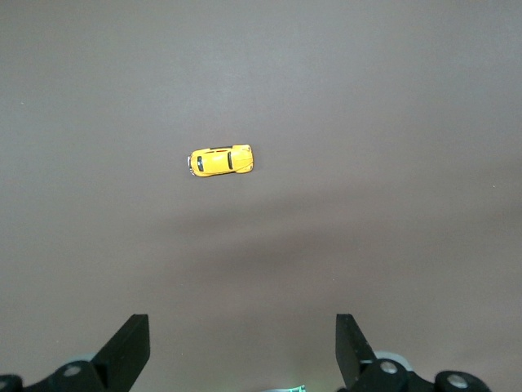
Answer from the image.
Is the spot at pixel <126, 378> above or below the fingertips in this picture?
The spot at pixel <126, 378> appears below the fingertips in the picture.
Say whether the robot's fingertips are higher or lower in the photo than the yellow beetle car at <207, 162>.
In the photo, the robot's fingertips appear lower than the yellow beetle car at <207, 162>.
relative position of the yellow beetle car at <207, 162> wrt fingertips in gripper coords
Your fingertips get to the yellow beetle car at <207, 162> if you move the hand 0.084 meters left, 0.091 meters up and 0.373 meters forward.
